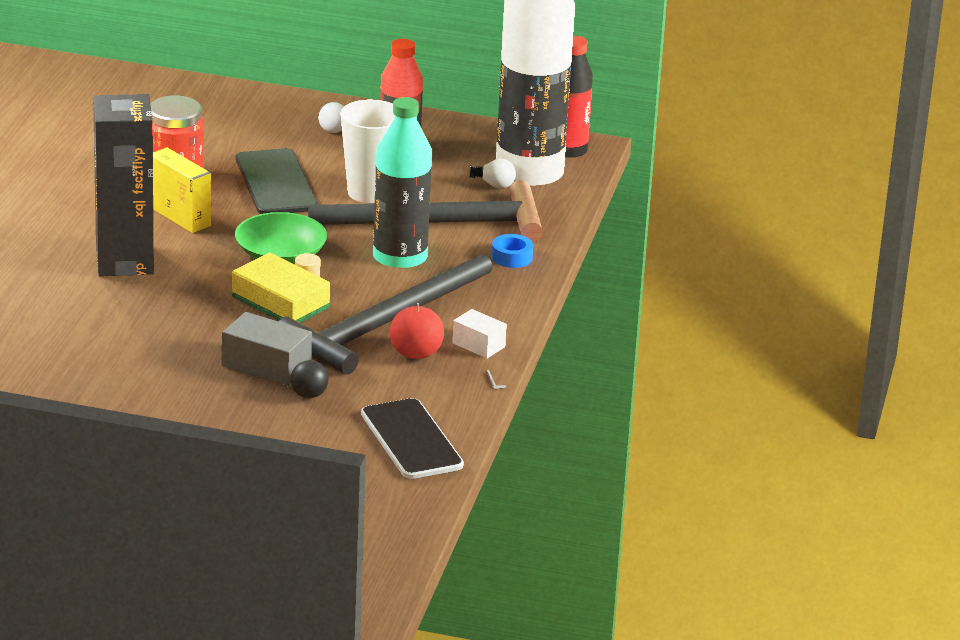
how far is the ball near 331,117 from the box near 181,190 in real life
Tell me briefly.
Roughly 0.31m.

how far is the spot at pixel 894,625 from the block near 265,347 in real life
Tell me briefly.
Roughly 1.60m.

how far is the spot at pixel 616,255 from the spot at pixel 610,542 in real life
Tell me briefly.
Roughly 0.48m.

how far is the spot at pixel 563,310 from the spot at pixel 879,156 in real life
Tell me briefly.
Roughly 1.88m.

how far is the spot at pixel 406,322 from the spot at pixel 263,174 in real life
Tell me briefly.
Roughly 0.46m.

